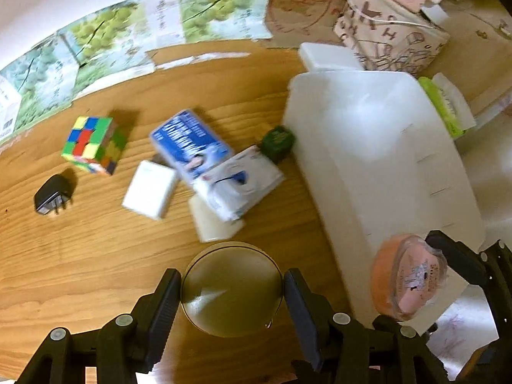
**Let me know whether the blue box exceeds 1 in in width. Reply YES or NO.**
YES

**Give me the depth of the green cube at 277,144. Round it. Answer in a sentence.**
I'd estimate 10 in.

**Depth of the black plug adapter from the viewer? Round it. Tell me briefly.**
Depth: 9 in.

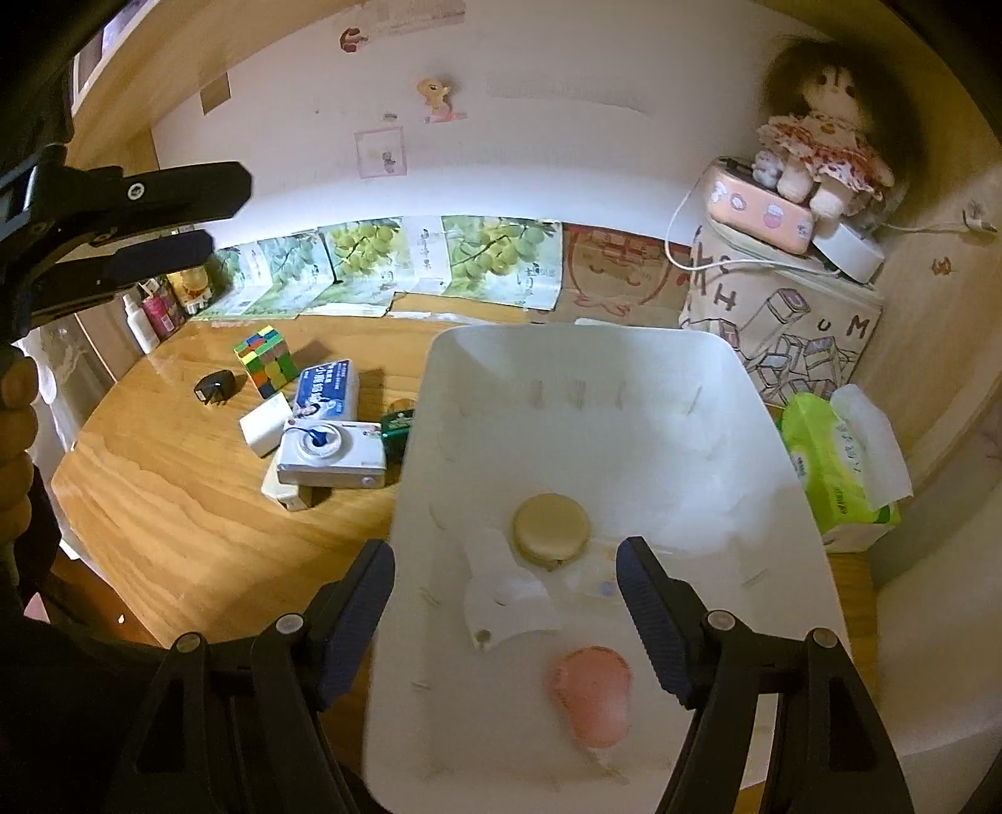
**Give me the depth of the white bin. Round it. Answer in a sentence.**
I'd estimate 12 in.

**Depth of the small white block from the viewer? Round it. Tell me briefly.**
Depth: 12 in.

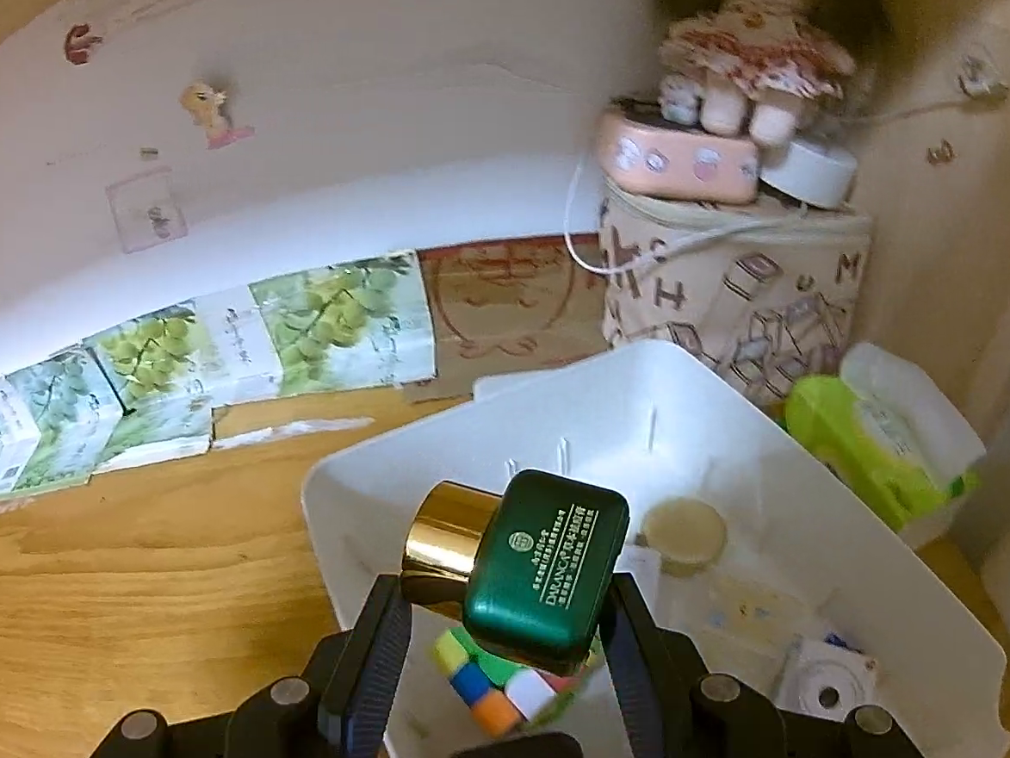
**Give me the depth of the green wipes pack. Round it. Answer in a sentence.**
I'd estimate 11 in.

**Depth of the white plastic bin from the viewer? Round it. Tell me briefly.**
Depth: 7 in.

